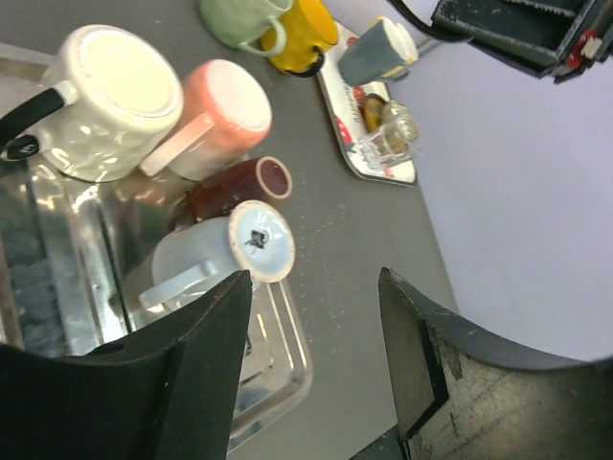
If the black handle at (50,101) and the green mug at (237,23) are sorted by x with reverse=True, which ends up last, the green mug at (237,23) or the black handle? -> the black handle
To help someone find the green mug at (237,23), should I tell them to look right of the black handle in the image? -> yes
Cropping in from just one edge, from which edge, bottom or top, would the black handle survive longer than the green mug at (237,23)? -> top
If they were matching objects, which would take up fewer pixels in this wrist-camera shot, the green mug at (237,23) or the black handle? -> the green mug
If a robot cleared objects in order of distance from the camera, farthest first, would the cream mug at (111,100) be cleared before the green mug at (237,23)? -> no
